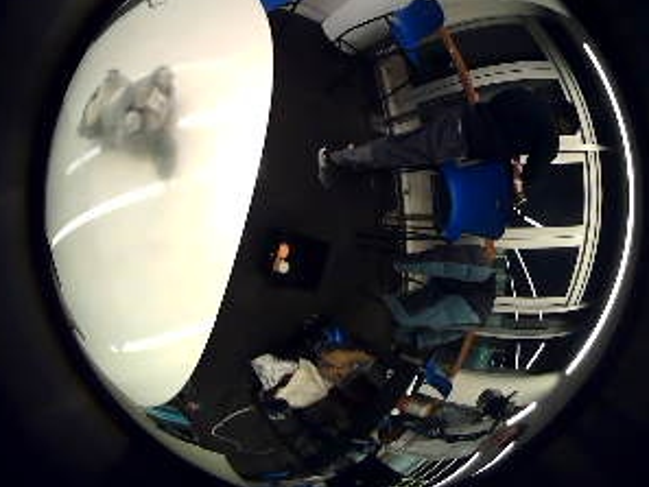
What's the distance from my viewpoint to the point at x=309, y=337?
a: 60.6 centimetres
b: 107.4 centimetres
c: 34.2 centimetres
b: 107.4 centimetres
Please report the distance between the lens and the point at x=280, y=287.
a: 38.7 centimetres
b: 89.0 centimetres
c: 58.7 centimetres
b: 89.0 centimetres
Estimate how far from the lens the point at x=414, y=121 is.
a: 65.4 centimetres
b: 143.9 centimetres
b: 143.9 centimetres
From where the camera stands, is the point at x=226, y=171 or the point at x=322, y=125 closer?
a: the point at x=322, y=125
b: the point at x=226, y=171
b: the point at x=226, y=171
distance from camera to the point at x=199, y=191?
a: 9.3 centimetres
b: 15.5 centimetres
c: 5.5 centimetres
b: 15.5 centimetres
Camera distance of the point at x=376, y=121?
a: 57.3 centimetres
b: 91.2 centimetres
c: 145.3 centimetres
c: 145.3 centimetres
